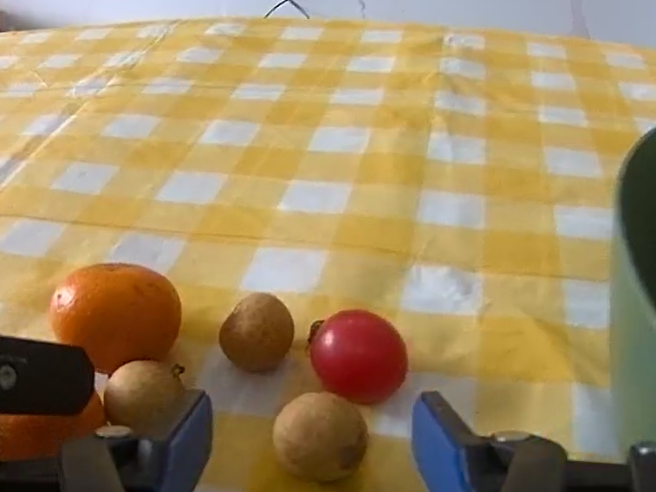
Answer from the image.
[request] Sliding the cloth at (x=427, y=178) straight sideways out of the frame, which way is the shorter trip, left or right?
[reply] right
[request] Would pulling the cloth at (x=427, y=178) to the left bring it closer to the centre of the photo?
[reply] yes
